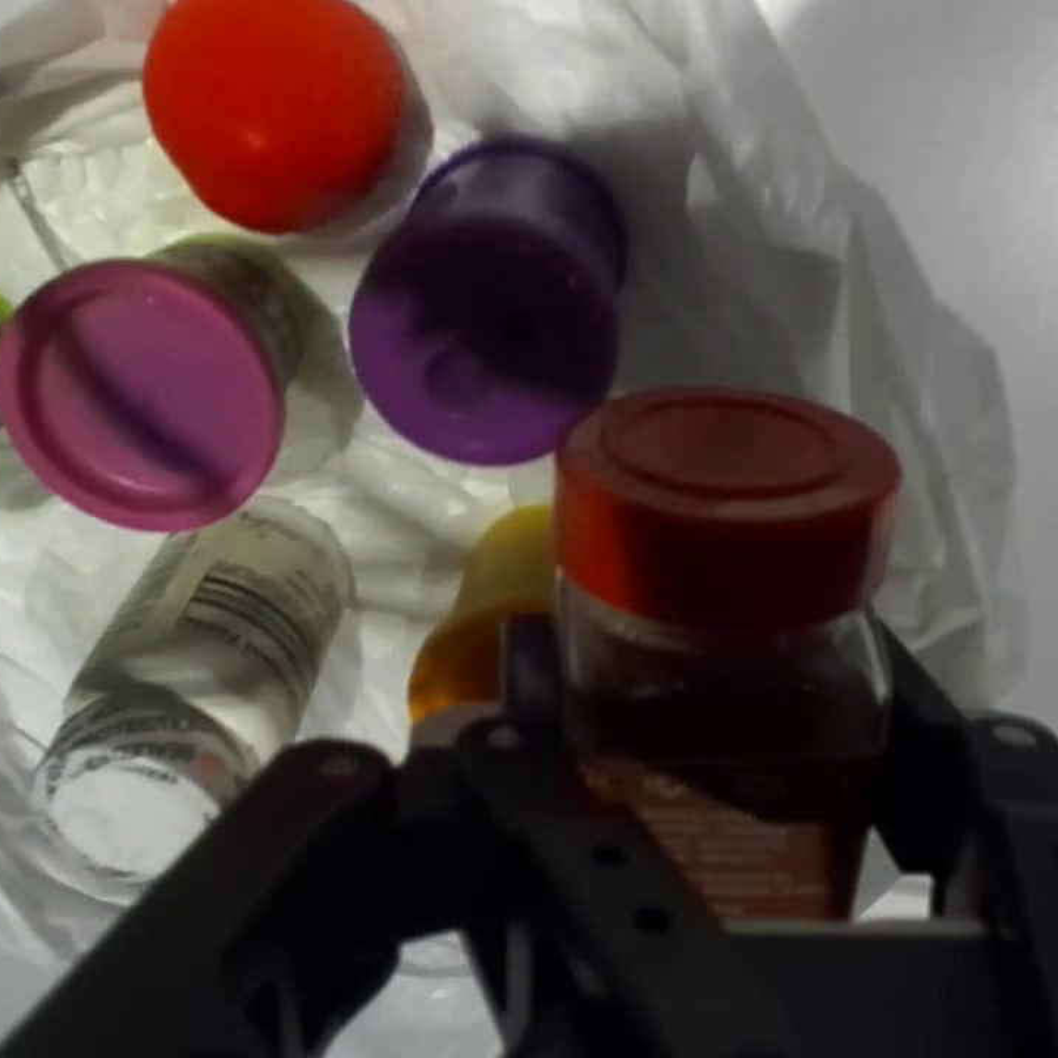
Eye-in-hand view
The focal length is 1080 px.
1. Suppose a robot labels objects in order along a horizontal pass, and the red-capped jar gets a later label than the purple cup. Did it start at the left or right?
left
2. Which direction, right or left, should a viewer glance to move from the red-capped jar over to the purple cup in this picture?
left
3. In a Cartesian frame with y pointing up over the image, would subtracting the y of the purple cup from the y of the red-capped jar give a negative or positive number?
negative
